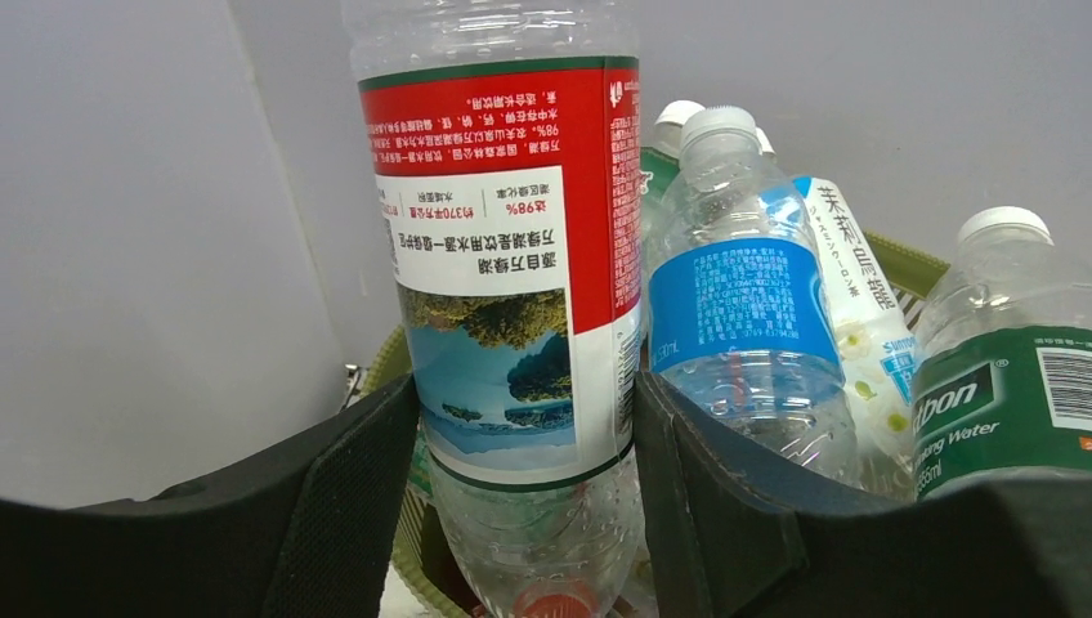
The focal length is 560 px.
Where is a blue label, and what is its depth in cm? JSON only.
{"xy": [737, 290], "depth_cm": 17.6}
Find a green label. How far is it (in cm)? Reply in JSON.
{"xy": [1002, 392], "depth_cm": 14.7}
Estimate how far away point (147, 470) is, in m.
0.32
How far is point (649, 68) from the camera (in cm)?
31.7
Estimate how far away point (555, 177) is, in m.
0.10
